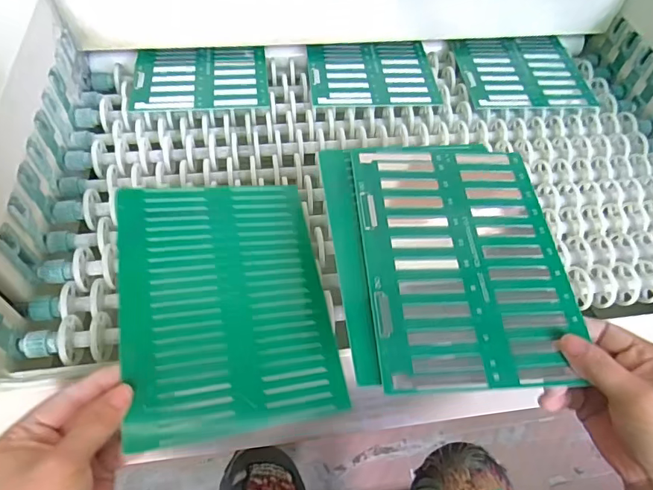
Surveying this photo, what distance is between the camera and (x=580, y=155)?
0.540 m

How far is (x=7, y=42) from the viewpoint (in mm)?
424

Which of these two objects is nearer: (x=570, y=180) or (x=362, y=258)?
(x=362, y=258)

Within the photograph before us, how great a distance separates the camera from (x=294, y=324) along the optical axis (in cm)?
37.0

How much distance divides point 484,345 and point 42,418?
29.4 centimetres

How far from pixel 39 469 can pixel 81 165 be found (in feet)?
1.127

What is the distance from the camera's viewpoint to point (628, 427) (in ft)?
0.981

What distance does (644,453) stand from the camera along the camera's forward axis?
0.295 metres

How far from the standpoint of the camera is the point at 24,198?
1.342 ft

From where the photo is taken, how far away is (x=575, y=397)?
348mm

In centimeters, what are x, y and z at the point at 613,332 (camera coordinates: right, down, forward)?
(21.0, 6.4, 33.8)

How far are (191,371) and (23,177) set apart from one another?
0.799 ft

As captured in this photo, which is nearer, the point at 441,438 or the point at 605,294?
the point at 605,294

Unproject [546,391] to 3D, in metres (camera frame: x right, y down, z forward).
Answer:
(0.154, 0.102, 0.322)

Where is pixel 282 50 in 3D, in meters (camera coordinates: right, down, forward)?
(-0.057, -0.256, 0.611)

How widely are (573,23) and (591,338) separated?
497 millimetres

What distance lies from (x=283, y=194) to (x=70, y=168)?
24.8 centimetres

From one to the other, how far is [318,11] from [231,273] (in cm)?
38.7

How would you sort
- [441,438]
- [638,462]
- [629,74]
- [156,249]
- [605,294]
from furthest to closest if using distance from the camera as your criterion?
1. [441,438]
2. [629,74]
3. [605,294]
4. [156,249]
5. [638,462]

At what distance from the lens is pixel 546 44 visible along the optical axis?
0.632 meters

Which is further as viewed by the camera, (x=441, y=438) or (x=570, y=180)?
(x=441, y=438)

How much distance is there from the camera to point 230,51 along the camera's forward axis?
1.950 feet

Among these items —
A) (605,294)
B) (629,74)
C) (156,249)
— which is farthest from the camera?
(629,74)
